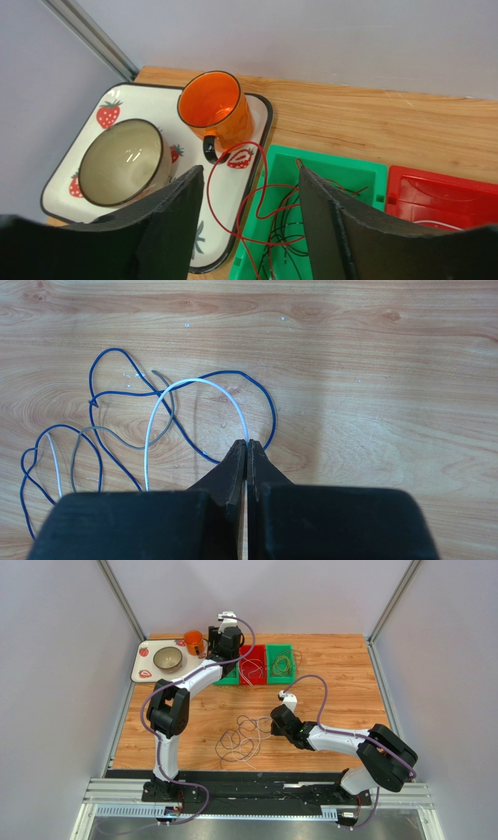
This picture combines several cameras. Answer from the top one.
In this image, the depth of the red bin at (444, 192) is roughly 9.2 inches.
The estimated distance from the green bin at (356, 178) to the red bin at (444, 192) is 3.0 inches.
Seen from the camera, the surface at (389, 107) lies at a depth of 13.7 inches.
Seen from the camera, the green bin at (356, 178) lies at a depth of 10.3 inches.
